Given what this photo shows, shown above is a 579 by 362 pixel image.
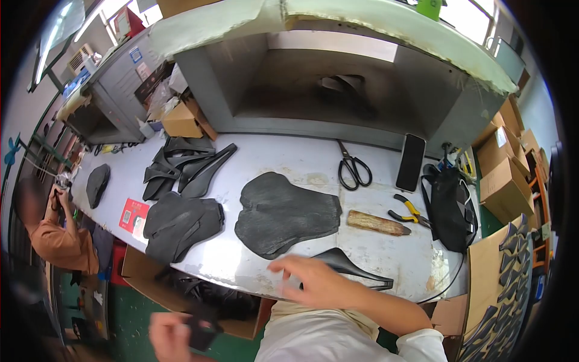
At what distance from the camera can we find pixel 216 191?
1.723 ft

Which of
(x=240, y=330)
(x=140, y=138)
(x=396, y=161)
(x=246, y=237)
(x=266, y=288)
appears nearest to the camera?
(x=266, y=288)

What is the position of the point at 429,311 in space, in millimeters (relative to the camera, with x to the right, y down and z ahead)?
(785, 649, 565)

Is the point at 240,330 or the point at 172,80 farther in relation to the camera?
the point at 240,330

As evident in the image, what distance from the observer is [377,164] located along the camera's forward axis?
1.651ft

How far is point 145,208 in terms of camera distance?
533mm

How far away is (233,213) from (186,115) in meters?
0.39

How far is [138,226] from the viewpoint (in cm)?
50.9

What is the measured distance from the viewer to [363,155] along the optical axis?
0.51 metres

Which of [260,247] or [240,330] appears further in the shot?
[240,330]

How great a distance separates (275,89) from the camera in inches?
21.00

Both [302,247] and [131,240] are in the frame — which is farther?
[131,240]

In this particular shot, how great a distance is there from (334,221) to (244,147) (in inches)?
13.92

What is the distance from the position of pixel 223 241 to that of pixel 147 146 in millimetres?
597

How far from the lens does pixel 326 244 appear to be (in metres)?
0.43

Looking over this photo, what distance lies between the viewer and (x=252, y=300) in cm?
87.7

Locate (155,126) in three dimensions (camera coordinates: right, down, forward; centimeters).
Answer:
(-55.9, -27.8, 66.3)

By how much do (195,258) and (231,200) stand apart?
7.71 inches

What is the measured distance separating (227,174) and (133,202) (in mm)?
423

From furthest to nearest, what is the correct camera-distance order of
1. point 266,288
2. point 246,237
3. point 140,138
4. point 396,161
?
point 140,138 > point 396,161 > point 246,237 > point 266,288

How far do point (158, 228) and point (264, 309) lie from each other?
1.513ft

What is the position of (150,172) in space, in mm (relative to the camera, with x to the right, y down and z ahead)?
(-467, -59, 544)

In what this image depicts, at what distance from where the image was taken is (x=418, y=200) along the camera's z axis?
0.44 meters
